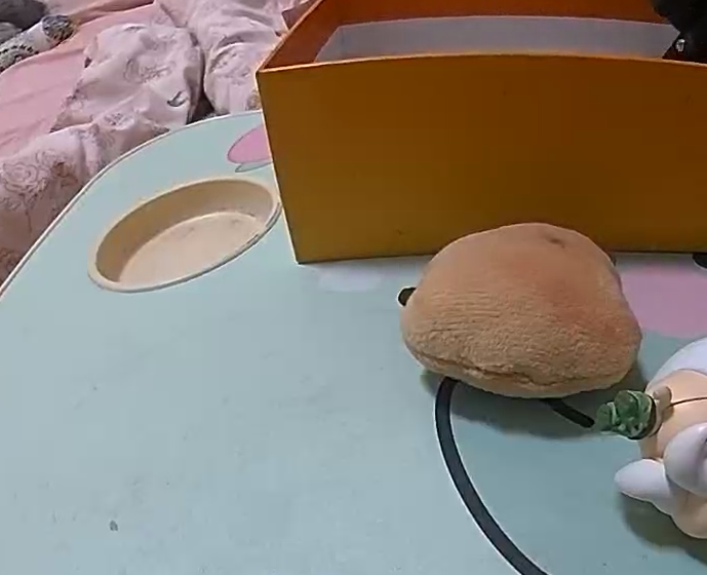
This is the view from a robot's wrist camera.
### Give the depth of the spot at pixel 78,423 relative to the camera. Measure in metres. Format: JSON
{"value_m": 0.164}

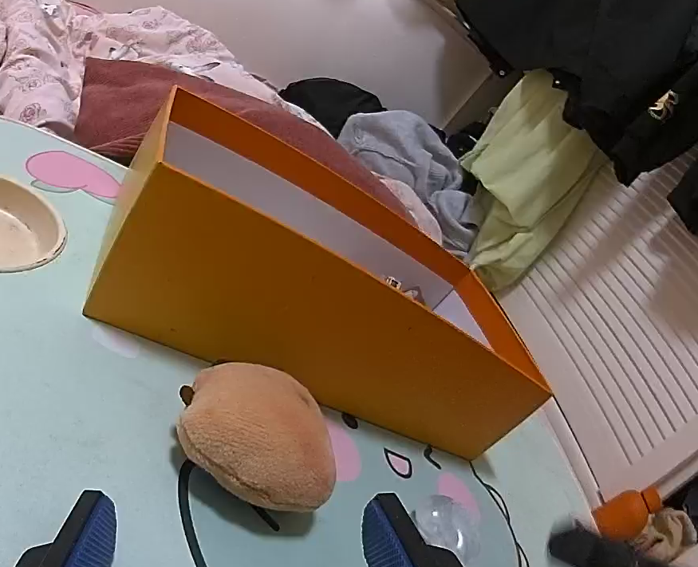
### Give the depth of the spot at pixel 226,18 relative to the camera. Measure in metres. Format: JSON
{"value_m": 1.128}

